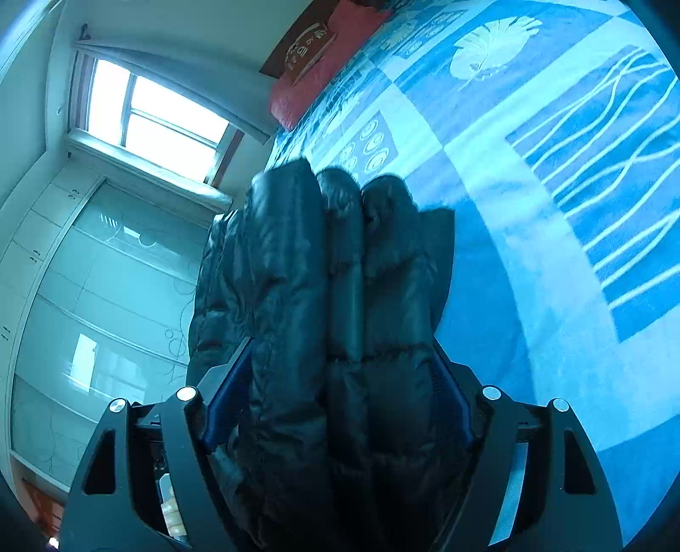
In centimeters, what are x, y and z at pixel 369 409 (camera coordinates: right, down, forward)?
(1.1, 5.2, 9.2)

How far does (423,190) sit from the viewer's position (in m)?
0.186

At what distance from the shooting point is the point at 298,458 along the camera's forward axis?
0.079 m

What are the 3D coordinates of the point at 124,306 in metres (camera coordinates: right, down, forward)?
(-1.760, 0.254, 1.572)

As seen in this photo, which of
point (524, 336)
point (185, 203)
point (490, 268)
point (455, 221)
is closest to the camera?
point (524, 336)

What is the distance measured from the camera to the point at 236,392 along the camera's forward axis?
0.085 metres

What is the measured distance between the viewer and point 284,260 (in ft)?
0.336

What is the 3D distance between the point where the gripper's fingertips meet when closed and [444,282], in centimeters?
6.6

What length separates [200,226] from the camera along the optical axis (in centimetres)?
237.5

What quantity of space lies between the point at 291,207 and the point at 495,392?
0.107 m

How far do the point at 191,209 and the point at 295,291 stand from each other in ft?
8.385

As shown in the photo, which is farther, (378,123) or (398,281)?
(378,123)

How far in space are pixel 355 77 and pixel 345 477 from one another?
0.756 meters

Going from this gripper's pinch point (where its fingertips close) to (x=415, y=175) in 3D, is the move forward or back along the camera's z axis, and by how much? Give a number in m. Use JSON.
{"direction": "forward", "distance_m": 0.071}

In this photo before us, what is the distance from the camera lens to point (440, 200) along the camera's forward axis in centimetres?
16.8

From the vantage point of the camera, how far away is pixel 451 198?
15.9 centimetres

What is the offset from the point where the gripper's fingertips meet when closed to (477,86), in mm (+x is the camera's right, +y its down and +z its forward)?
(120, -204, 33)

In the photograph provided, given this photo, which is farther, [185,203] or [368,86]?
[185,203]

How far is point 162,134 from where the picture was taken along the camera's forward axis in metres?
1.653

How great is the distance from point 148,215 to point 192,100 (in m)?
1.314

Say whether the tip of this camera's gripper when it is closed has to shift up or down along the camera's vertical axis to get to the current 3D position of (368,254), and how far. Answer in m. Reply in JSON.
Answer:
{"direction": "up", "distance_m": 0.046}

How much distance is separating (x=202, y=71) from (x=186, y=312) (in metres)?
1.880

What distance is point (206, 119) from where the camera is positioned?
5.390 feet

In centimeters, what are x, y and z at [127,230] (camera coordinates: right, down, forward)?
(-199.7, -42.3, 181.1)

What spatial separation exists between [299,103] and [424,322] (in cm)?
130.2

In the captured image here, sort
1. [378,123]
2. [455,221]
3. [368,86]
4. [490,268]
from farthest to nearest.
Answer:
[368,86]
[378,123]
[455,221]
[490,268]

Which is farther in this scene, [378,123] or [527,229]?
[378,123]
